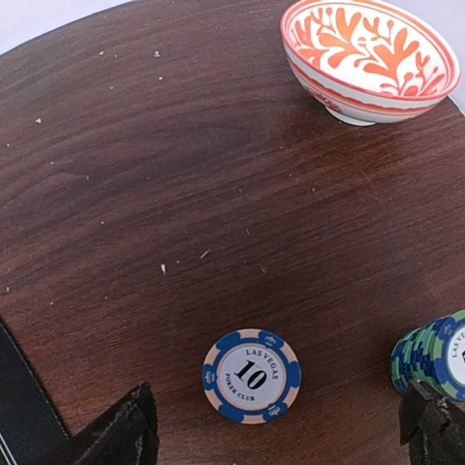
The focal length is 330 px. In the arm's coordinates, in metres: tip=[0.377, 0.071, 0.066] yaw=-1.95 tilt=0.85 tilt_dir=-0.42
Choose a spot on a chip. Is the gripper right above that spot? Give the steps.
Chip: pixel (251, 368)
Spot straight below the gripper: (278, 397)
Offset right in the image: about -0.011 m
Offset up in the image: about 0.013 m
Image right, in the arm's axes = (cos(yaw), sin(yaw)) = (cos(-1.95), sin(-1.95)) = (-0.370, -0.929)
Image up, in the arm's axes = (-sin(yaw), cos(yaw)) = (0.929, -0.370)
Move = offset right * image right + offset up * image up = -0.011 * (-0.370, -0.929) + 0.013 * (0.929, -0.370) = (0.016, 0.005) m
New position = tip + move = (0.377, 0.071) + (0.016, 0.005) = (0.393, 0.076) m
Distance to move = sqrt(0.016^2 + 0.005^2) = 0.017 m
Lined up (within 0.02 m)? 0.017 < 0.02, so yes
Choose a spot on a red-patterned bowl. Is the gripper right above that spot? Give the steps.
Red-patterned bowl: pixel (365, 57)
Spot straight below the gripper: (278, 397)
Offset right in the image: about 0.069 m
Offset up in the image: about 0.219 m
Image right, in the arm's axes = (cos(yaw), sin(yaw)) = (cos(-1.95), sin(-1.95)) = (-0.370, -0.929)
Image up, in the arm's axes = (-sin(yaw), cos(yaw)) = (0.929, -0.370)
Move = offset right * image right + offset up * image up = 0.069 * (-0.370, -0.929) + 0.219 * (0.929, -0.370) = (0.178, -0.145) m
New position = tip + move = (0.377, 0.071) + (0.178, -0.145) = (0.555, -0.074) m
Distance to move = sqrt(0.178^2 + (-0.145)^2) = 0.230 m
Lined up (within 0.02 m)? 0.230 >= 0.02, so no
